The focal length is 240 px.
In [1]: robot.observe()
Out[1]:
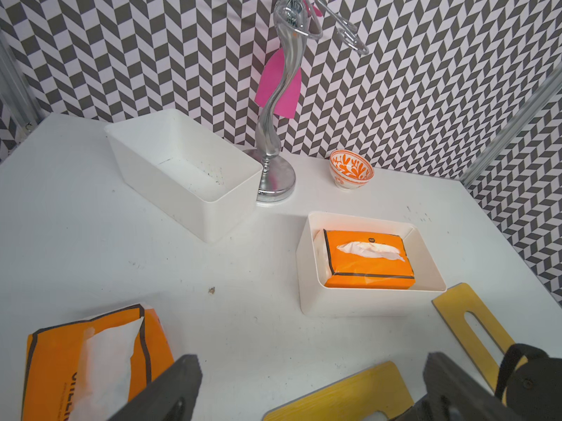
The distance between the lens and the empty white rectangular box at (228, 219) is 41.4 centimetres.
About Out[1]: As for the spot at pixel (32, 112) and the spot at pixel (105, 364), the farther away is the spot at pixel (32, 112).
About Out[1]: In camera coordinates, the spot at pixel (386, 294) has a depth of 32.0 centimetres.
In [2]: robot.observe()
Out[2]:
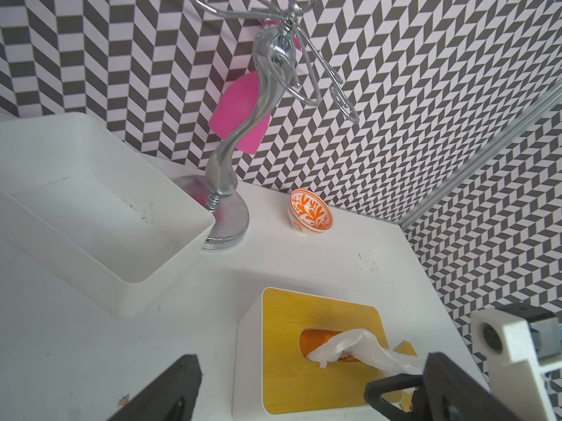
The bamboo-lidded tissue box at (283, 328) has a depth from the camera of 28.2 centimetres.
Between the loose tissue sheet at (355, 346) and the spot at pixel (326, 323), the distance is 6.1 centimetres.
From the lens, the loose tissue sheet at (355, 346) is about 26.0 centimetres away.
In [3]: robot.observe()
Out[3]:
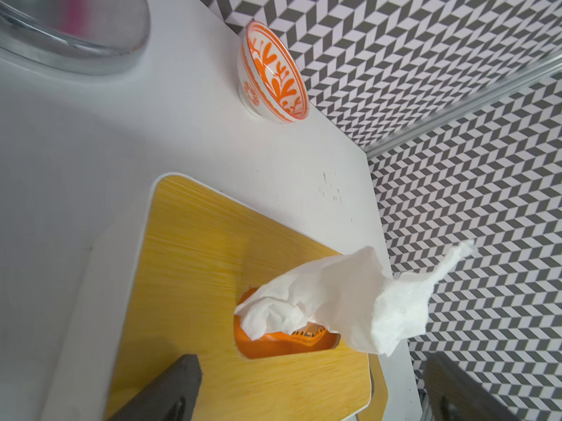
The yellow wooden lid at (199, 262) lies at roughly 11.6 centimetres from the camera.
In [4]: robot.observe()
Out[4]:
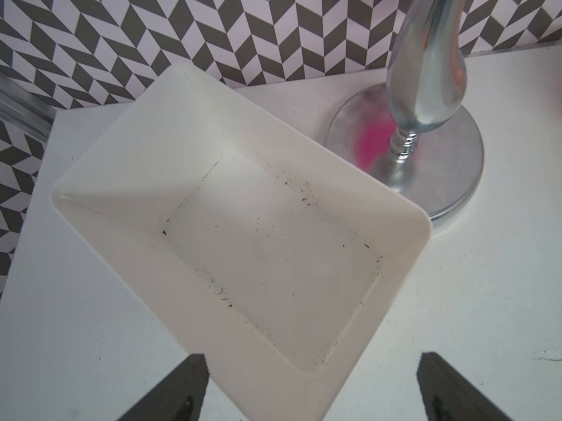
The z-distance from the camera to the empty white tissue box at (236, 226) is 25.2 centimetres.
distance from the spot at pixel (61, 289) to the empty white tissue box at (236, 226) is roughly 20.0 centimetres
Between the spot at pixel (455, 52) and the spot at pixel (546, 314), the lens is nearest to the spot at pixel (455, 52).
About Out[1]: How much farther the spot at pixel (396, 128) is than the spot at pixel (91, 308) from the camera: 34.8 centimetres.
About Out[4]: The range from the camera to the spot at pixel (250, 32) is 27.4 centimetres.
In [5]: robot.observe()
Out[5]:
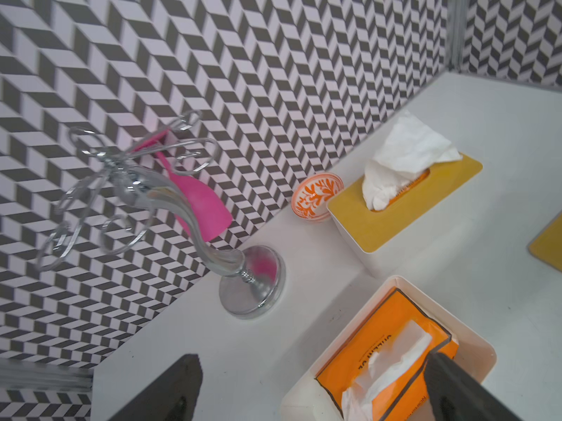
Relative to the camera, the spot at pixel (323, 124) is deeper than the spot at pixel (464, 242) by 19.3 centimetres.
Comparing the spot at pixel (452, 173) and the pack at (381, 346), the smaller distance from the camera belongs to the pack at (381, 346).
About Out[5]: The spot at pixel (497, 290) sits 29.7 centimetres from the camera.
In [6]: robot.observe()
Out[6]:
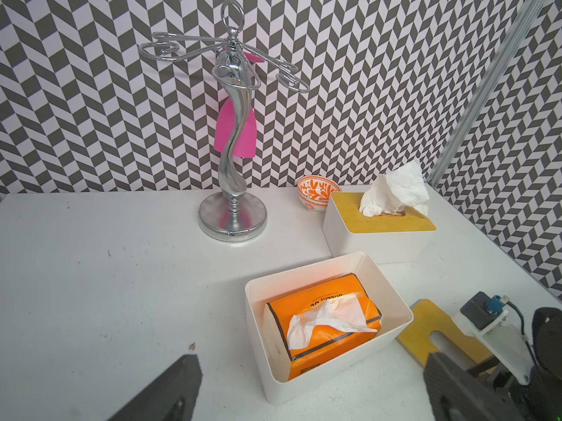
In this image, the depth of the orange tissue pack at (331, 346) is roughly 29.3 centimetres.
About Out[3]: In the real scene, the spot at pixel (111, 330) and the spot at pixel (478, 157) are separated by 82.2 centimetres, point to point.
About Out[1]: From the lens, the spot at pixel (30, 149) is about 47.0 centimetres away.
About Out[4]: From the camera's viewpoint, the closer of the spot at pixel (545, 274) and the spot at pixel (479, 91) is the spot at pixel (545, 274).
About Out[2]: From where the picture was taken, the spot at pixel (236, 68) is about 43.0 centimetres away.
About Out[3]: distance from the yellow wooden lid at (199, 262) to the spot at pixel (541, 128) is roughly 82.9 centimetres
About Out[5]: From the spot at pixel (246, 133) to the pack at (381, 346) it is 40.4 centimetres.
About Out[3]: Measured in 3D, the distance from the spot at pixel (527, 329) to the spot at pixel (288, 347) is 73.6 centimetres.
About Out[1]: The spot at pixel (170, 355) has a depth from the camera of 24.3 centimetres.
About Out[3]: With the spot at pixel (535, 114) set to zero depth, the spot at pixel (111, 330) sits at -45.6 centimetres.
